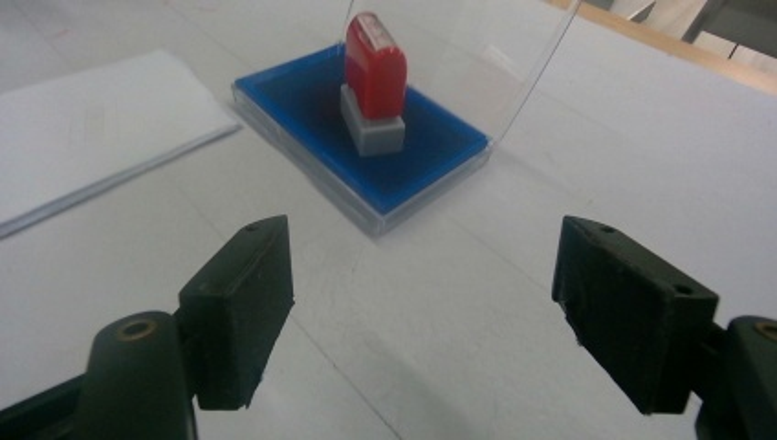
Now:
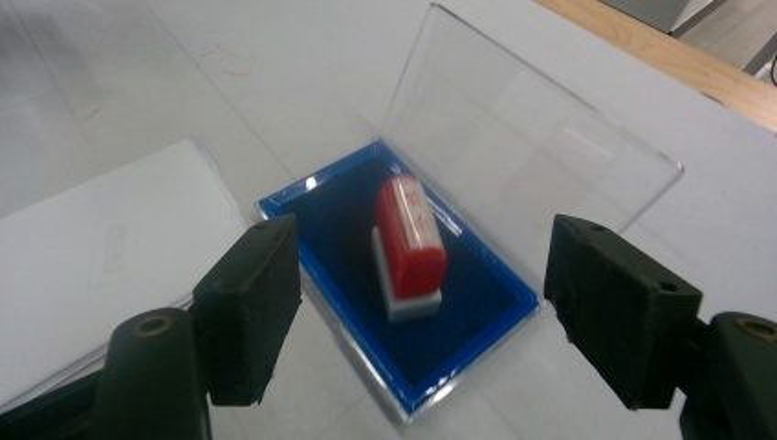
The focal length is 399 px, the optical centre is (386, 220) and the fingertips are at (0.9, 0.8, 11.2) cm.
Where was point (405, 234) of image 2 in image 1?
[370, 43]
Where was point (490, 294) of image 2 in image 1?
[447, 136]
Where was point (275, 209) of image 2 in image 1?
[250, 88]
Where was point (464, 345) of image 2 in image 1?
[428, 170]
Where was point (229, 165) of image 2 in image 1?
[202, 69]
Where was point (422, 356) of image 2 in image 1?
[391, 177]
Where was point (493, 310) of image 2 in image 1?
[451, 148]
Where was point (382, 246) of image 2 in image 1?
[350, 92]
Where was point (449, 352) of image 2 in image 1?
[415, 175]
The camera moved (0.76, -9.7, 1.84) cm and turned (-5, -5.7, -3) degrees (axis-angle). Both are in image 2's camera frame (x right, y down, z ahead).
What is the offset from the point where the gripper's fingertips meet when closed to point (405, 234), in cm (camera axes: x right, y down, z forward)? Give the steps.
In image 1: (370, 43)
Lens distortion: small
Corrected for the turn = (370, 43) rotated by (5, 5.7, 3) degrees = (421, 0)
Parallax in y = 0 - 234 = -234 px
Pixels from centre = 0 - 220 = -220 px
Depth = (focal length × move down - pixels from centre × move ahead) / parallax = (399 × (-9.7) - (-220) × 1.84) / (-234) = (-3870.3 - (-404.8)) / (-234) = -3465.5 / (-234) = 14.8 cm
Right of the camera = (x - centre x) × depth / focal length = (405 - 386) × 14.8 / 399 = 0.7 cm
Down from the camera = (y - centre y) × depth / focal length = (234 - 220) × 14.8 / 399 = 0.5 cm
Offset = (right, down, depth) - fingertips = (0.7, 0.5, 14.8) - (0.9, 0.8, 11.2) = (-0.2, -0.3, 3.6) cm
If I closed now, would that point be between the fingertips? no
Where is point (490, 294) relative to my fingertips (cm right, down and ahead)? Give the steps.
In image 1: (447, 136)
Lens distortion: small
Corrected for the turn = (447, 136) rotated by (5, 5.7, 3) degrees = (496, 101)
Parallax in y = 101 - 294 = -193 px
Pixels from centre = 101 - 220 = -119 px
Depth = (focal length × move down - pixels from centre × move ahead) / parallax = (399 × (-9.7) - (-119) × 1.84) / (-193) = (-3870.3 - (-218.96)) / (-193) = -3651.34 / (-193) = 18.9 cm
Right of the camera = (x - centre x) × depth / focal length = (490 - 386) × 18.9 / 399 = 4.9 cm
Down from the camera = (y - centre y) × depth / focal length = (294 - 220) × 18.9 / 399 = 3.5 cm
Offset = (right, down, depth) - fingertips = (4.9, 3.5, 18.9) - (0.9, 0.8, 11.2) = (4.0, 2.7, 7.7) cm
If I closed now, would that point be between the fingertips? no
